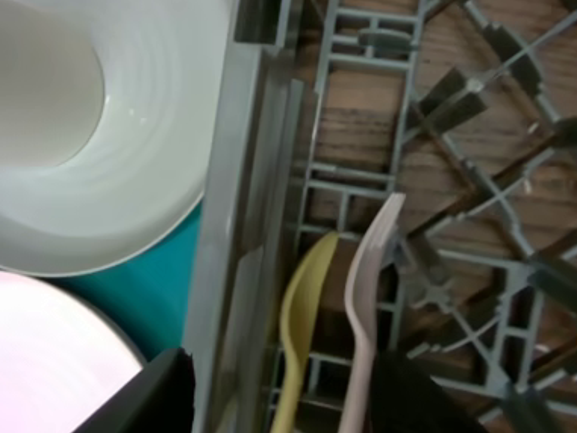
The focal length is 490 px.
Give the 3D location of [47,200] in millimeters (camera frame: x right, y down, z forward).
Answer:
(-118, -8, 237)

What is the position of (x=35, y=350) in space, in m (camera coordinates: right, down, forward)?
(-0.125, 0.066, 0.243)

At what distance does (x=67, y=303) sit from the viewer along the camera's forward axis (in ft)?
0.727

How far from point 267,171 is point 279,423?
108mm

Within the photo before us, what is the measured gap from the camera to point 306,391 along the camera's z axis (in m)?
0.209

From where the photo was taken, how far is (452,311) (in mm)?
197

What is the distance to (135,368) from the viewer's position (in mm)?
216

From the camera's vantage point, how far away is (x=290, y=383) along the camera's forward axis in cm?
19.8

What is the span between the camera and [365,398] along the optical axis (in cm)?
19.3

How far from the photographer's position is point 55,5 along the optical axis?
0.228 m

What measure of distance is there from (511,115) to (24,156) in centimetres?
20.9

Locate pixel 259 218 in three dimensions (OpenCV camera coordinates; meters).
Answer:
(-0.009, 0.001, 0.152)

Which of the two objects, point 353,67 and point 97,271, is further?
point 97,271

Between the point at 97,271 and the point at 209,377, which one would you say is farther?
the point at 97,271

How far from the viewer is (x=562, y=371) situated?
0.194 metres

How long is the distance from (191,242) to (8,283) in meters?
0.087

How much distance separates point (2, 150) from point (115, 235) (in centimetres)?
6.0

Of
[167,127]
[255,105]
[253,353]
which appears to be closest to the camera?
[255,105]

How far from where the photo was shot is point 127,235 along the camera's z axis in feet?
0.744

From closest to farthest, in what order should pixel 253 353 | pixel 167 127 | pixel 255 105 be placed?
pixel 255 105 → pixel 253 353 → pixel 167 127

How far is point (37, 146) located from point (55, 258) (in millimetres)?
53

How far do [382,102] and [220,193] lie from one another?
0.106 metres

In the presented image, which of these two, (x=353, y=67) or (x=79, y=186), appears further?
(x=79, y=186)
